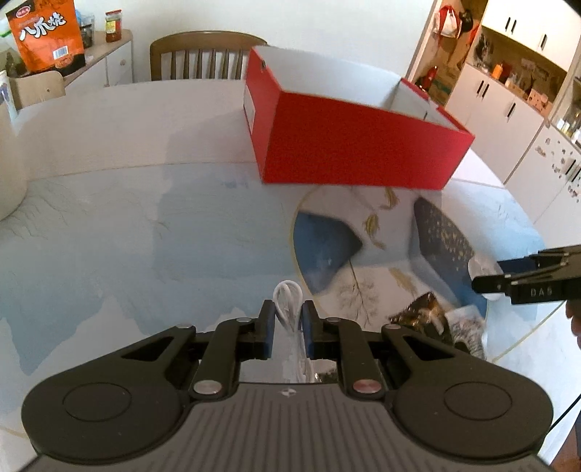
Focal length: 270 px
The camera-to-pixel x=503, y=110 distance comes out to 148.5 cm.
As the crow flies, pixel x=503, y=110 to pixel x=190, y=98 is 235.7 cm.
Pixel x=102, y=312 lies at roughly 17.0 cm from the camera.
